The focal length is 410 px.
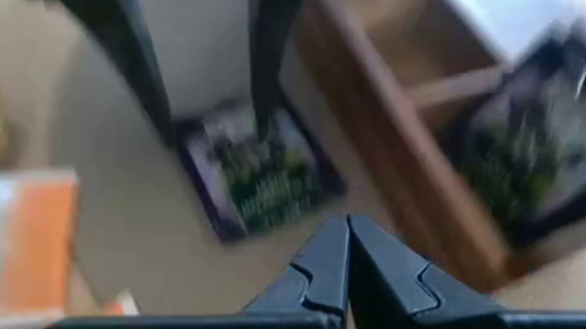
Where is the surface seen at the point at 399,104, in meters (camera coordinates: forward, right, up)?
(0.172, 0.046, 0.026)

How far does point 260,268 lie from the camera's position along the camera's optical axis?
0.177 meters

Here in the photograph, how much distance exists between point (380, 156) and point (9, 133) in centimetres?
17.9

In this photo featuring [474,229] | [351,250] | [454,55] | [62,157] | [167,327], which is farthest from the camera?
[454,55]

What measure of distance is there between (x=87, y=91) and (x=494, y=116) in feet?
0.667

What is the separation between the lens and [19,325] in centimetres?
15.8

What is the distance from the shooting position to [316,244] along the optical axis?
0.083 m

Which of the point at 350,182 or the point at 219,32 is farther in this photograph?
the point at 219,32

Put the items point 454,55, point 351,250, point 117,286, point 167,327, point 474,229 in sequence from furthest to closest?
point 454,55
point 117,286
point 474,229
point 351,250
point 167,327

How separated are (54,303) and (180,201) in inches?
2.44

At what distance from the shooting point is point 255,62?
0.561ft

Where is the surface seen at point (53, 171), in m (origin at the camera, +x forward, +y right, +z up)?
(0.192, -0.111, -0.003)

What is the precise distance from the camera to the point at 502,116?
0.569ft

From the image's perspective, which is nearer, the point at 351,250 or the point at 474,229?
the point at 351,250

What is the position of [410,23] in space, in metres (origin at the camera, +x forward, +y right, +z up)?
(0.248, 0.074, 0.088)

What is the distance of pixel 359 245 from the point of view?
0.084 meters

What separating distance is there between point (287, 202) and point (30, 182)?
0.116m

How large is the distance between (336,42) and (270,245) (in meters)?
0.105

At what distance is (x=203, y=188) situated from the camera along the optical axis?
0.194 m

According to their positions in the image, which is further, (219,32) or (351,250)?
(219,32)

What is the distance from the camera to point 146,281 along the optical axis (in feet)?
0.559

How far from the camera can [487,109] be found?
17.9 centimetres
